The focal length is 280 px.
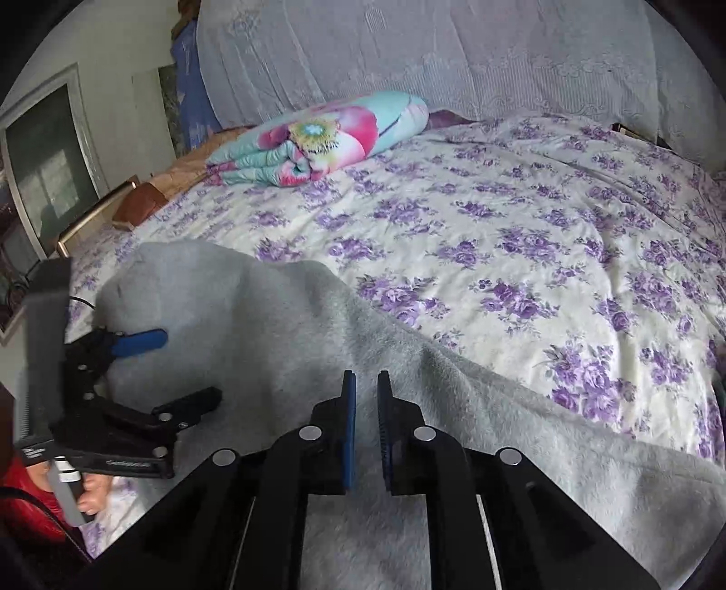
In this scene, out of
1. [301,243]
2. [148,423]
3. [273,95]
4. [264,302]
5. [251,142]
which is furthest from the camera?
[273,95]

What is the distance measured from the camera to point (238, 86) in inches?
28.13

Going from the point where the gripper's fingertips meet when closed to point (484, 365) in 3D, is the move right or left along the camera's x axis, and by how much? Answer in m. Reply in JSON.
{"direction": "right", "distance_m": 0.073}

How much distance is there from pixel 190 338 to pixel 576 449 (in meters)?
0.276

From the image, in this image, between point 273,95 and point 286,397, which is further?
point 273,95

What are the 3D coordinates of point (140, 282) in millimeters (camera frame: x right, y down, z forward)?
(-223, -27, 213)

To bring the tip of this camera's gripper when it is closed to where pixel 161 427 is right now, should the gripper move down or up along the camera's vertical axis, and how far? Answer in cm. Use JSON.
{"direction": "down", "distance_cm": 2.9}

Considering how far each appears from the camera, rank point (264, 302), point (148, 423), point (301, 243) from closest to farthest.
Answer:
point (148, 423), point (264, 302), point (301, 243)

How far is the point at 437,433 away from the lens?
77 mm

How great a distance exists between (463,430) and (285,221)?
12.56 inches

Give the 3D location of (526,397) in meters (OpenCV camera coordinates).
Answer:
(0.086, 0.047, 0.126)

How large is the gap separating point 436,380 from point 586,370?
0.113 meters

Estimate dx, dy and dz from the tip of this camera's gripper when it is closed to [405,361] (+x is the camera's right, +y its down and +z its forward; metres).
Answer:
(0.020, -0.009, 0.015)

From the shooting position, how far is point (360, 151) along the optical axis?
0.450 m

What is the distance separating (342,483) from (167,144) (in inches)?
75.32

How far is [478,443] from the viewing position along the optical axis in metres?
0.105

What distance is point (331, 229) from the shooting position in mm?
314

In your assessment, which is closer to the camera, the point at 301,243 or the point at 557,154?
the point at 301,243

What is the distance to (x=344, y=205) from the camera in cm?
35.4

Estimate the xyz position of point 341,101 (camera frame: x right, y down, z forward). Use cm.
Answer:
(-5.4, -49.7, 53.2)

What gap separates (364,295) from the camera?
0.738ft

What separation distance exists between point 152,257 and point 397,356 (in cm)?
25.3

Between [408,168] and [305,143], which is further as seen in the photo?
[408,168]

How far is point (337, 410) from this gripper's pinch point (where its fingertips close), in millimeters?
39

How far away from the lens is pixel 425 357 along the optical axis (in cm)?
14.3

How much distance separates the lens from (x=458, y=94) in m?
0.509

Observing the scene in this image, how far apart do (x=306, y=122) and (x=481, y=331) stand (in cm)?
43.3
